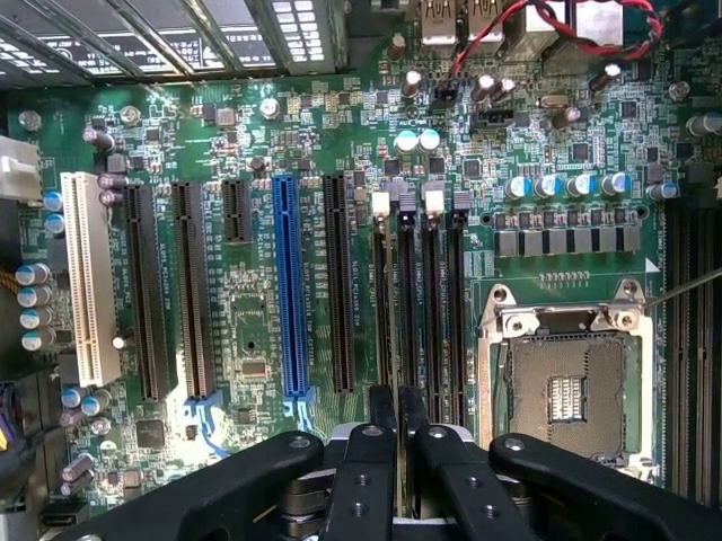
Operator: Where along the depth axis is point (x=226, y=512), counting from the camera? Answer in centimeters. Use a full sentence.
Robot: The distance between the camera and point (x=226, y=512) comes out to 8.3 cm.
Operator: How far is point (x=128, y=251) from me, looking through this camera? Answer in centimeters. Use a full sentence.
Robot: The camera depth at point (x=128, y=251) is 18.3 cm.
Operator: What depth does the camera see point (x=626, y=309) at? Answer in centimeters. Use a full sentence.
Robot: Point (x=626, y=309) lies at roughly 18.7 cm from the camera.
